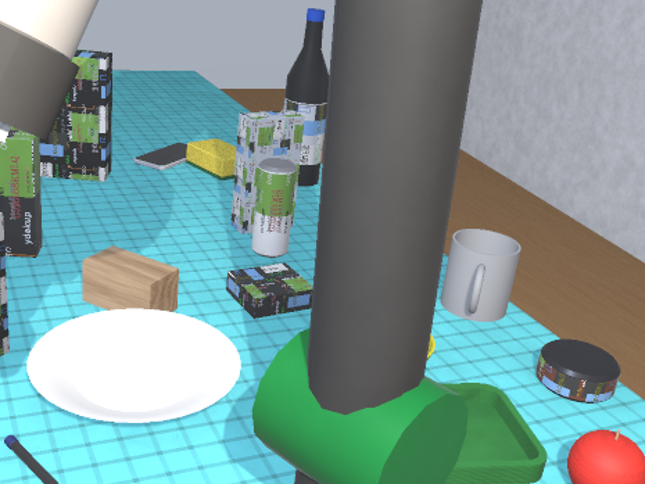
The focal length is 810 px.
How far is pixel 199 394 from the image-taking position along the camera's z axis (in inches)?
31.58

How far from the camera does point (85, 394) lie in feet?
2.58

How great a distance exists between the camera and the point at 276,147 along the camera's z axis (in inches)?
46.61

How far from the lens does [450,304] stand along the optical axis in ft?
3.45

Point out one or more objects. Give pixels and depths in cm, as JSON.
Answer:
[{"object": "phone", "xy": [164, 157], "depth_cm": 147.9}, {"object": "can", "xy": [577, 370], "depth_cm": 88.6}]

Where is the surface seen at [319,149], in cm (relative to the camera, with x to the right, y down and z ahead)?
(-0.6, -16.4, 143.0)

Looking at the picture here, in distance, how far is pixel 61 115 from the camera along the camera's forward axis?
4.262 ft

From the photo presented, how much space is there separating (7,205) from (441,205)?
0.73 metres

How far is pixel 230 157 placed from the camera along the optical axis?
142.0 centimetres

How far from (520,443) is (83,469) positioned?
0.42m

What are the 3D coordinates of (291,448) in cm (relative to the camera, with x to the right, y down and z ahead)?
(-2.1, 13.9, 54.0)

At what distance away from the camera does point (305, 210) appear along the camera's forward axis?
1334 mm

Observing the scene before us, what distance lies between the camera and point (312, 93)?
54.08 inches
